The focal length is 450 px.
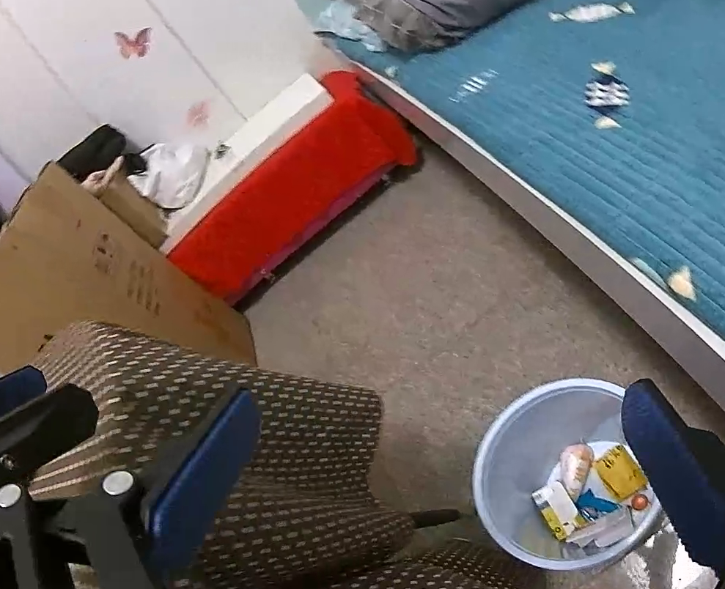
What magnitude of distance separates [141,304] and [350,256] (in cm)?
62.9

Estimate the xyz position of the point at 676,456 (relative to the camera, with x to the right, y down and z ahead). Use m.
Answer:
(0.067, 0.038, 0.078)

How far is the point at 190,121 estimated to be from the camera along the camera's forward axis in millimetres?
1393

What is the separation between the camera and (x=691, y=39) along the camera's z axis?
0.471m

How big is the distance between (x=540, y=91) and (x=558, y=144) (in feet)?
0.470

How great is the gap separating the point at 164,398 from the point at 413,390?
0.755 meters

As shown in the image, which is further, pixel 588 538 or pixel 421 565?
pixel 588 538

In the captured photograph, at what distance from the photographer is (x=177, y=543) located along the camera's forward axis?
7.2cm

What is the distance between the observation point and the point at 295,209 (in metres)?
1.327

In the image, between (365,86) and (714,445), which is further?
(365,86)

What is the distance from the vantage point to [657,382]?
669 millimetres

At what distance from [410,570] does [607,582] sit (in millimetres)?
469

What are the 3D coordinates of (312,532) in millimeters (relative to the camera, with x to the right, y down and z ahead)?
(-41, 166, 284)

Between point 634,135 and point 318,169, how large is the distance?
948 mm

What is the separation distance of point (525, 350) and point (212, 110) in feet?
4.068

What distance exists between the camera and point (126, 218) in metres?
1.204

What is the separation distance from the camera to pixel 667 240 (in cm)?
36.9

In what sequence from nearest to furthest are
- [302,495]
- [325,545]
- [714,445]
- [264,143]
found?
[714,445]
[325,545]
[302,495]
[264,143]

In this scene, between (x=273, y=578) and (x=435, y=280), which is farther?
(x=435, y=280)

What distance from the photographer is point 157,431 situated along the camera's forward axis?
25.5cm

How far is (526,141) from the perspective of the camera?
56.8 cm

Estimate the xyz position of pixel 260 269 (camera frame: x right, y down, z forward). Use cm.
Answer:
(-32.4, -7.6, 140.9)

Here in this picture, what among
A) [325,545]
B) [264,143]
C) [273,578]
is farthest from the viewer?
[264,143]
